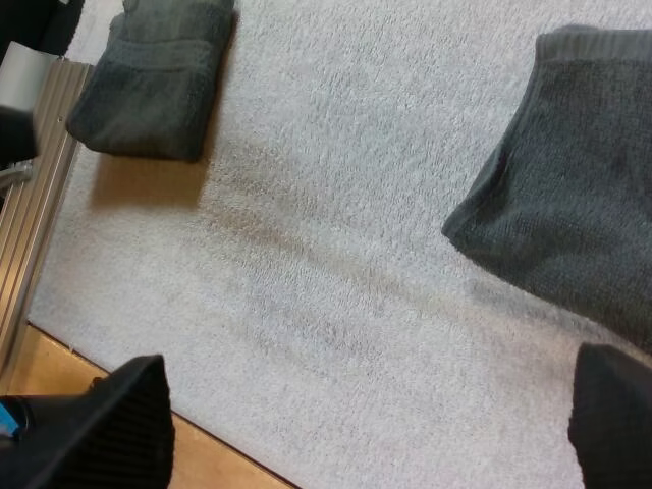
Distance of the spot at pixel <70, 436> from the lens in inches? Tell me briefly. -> 3.1 inches from the camera.
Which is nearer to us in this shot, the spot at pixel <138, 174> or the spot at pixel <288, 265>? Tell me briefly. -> Closer: the spot at pixel <288, 265>
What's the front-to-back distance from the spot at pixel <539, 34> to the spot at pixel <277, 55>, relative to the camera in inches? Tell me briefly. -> About 4.6 inches further away.
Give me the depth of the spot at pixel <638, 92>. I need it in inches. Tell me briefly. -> Its depth is about 12.8 inches.
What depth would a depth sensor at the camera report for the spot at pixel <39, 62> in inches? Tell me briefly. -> Approximately 26.0 inches.
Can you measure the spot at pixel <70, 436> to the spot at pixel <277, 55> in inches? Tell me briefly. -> roughly 17.6 inches
